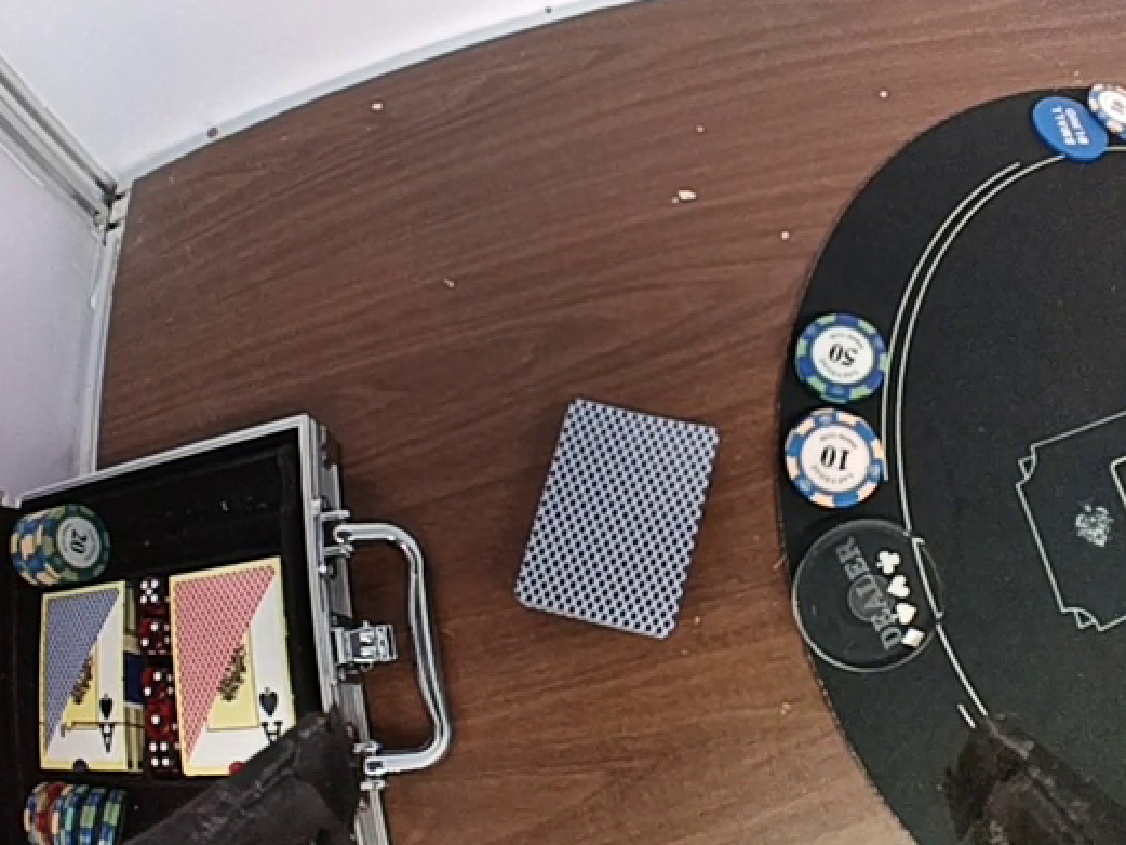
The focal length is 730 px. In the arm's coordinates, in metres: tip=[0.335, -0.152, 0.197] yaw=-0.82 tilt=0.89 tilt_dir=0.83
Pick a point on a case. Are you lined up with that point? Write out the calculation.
Case: at (253, 493)
Where the gripper would land if lowered straight down: (697, 739)
Error right in the picture ≈ -0.201 m
Error up in the picture ≈ 0.096 m
Picture right, in the arm's axes = (cos(yaw), sin(yaw)) = (cos(-0.82), sin(-0.82)) = (0.682, -0.731)
Picture up, in the arm's axes = (-sin(yaw), cos(yaw)) = (0.731, 0.682)
Move = error right × picture right + error up × picture up = -0.201 × (0.682, -0.731) + 0.096 × (0.731, 0.682) = (-0.067, 0.212) m
Target = tip + move = (0.335, -0.152) + (-0.067, 0.212) = (0.268, 0.060) m
Distance to move = √((-0.067)² + 0.212²) = 0.222 m
Lined up (within 0.02 m)? 0.222 ≥ 0.02, so no
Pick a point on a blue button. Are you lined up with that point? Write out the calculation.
Blue button: at (1066, 122)
Where the gripper would land if lowered straight down: (697, 739)
Error right in the picture ≈ 0.227 m
Error up in the picture ≈ 0.308 m
Picture right, in the arm's axes = (cos(yaw), sin(yaw)) = (cos(-0.82), sin(-0.82)) = (0.682, -0.731)
Picture up, in the arm's axes = (-sin(yaw), cos(yaw)) = (0.731, 0.682)
Move = error right × picture right + error up × picture up = 0.227 × (0.682, -0.731) + 0.308 × (0.731, 0.682) = (0.380, 0.044) m
Target = tip + move = (0.335, -0.152) + (0.380, 0.044) = (0.715, -0.108) m
Distance to move = √(0.380² + 0.044²) = 0.383 m
Lined up (within 0.02 m)? 0.383 ≥ 0.02, so no
